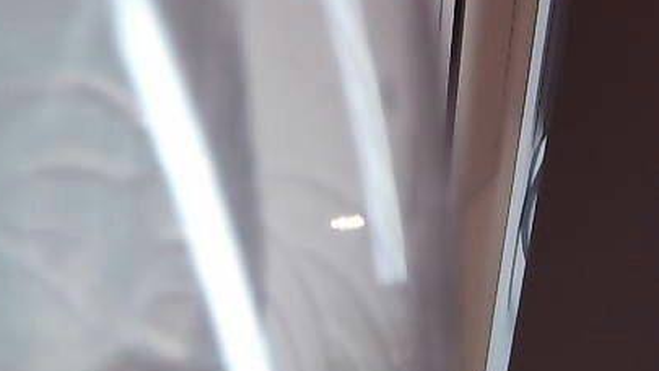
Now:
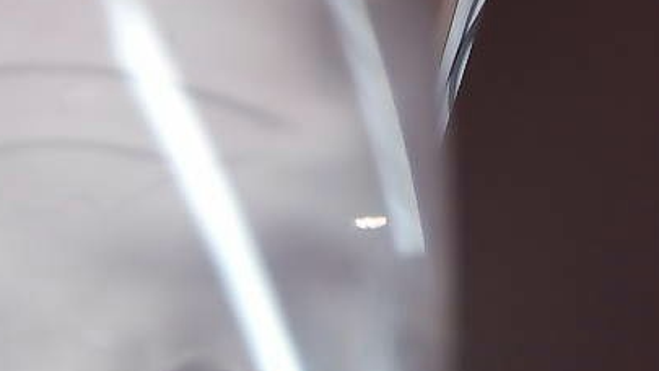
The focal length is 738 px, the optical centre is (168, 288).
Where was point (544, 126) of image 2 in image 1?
[623, 266]
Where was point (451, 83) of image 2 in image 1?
[521, 232]
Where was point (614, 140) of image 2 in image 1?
out of view
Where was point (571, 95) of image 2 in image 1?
[646, 235]
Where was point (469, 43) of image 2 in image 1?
[532, 194]
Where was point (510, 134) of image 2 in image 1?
[589, 276]
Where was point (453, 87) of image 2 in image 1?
[523, 235]
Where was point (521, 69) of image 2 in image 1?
[589, 214]
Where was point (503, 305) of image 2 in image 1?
out of view
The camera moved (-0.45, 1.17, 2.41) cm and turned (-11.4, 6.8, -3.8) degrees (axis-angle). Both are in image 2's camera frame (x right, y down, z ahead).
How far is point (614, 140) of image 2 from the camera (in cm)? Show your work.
Match in image 1: out of view, so can't triangulate
Depth by eye ≈ 51.8 cm
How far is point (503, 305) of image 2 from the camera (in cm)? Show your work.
Match in image 1: out of view, so can't triangulate
Depth by eye ≈ 64.5 cm
